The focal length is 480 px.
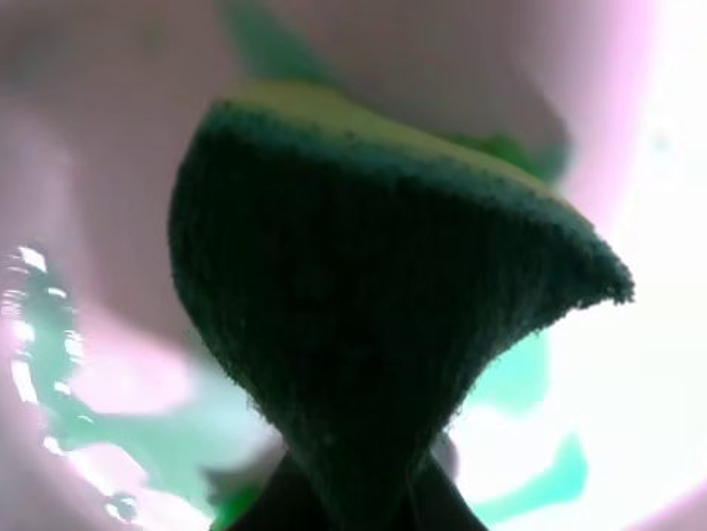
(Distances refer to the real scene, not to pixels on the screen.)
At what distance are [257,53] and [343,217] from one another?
3.2 centimetres

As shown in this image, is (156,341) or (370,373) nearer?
(370,373)

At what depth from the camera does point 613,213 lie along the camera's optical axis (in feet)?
0.308

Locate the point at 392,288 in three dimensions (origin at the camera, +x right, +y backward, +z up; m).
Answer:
(0.006, -0.070, -0.003)

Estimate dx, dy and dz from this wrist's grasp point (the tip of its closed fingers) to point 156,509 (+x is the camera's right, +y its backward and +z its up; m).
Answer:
(-0.049, -0.022, -0.026)

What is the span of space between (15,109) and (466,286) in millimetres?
80

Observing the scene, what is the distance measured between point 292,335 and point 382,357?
14 millimetres

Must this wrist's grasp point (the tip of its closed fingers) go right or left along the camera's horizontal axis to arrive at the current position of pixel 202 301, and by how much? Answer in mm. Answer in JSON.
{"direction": "left", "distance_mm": 25}

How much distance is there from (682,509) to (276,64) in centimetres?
14.2

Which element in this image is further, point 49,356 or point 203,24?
point 49,356

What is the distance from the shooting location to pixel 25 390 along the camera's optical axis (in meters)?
0.104

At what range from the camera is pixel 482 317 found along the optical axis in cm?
7.4

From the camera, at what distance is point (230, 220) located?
0.074 m

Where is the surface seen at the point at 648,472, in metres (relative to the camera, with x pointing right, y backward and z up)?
(0.076, -0.120, -0.053)

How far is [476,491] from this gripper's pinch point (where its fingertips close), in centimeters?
4.5

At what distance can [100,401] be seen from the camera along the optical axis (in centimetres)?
10.6

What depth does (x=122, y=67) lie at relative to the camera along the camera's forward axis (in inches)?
3.13

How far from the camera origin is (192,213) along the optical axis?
7.7 centimetres

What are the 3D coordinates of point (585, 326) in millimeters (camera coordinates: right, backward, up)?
(51, -103, -13)

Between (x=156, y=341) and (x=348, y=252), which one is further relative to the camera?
(x=156, y=341)

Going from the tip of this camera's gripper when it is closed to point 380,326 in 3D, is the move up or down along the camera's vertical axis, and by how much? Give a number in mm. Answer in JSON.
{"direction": "up", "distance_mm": 25}

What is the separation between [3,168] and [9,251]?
16 millimetres

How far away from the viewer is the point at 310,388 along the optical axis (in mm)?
71

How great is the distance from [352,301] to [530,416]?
6.6 centimetres

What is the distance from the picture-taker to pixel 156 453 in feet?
0.365
